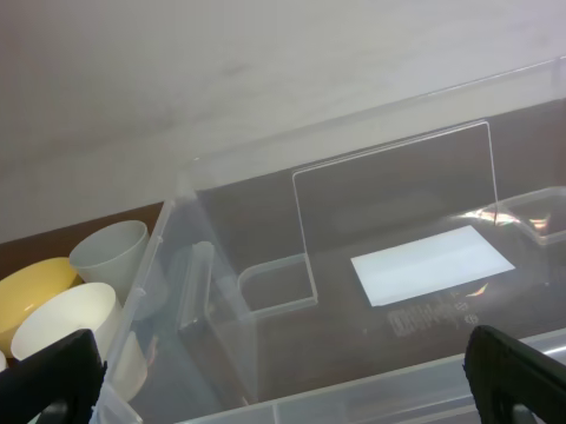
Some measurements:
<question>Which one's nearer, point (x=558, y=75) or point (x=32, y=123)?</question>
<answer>point (x=558, y=75)</answer>
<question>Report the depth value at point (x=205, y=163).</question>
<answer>0.347 m</answer>
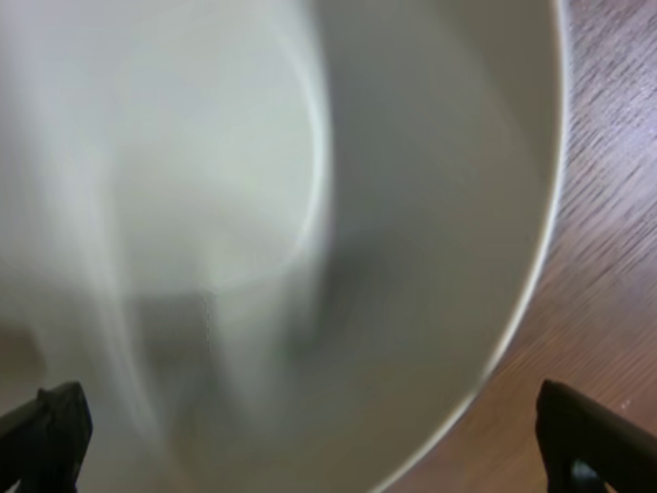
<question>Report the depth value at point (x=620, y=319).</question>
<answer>0.152 m</answer>
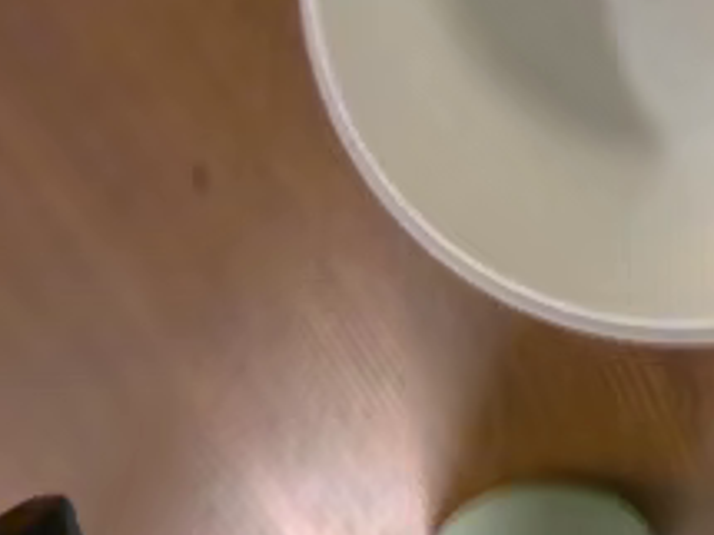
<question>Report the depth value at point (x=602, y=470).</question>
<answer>0.256 m</answer>
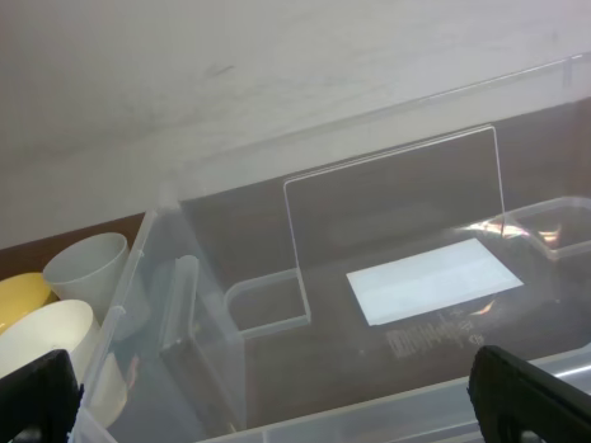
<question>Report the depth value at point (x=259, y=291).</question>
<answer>0.393 m</answer>
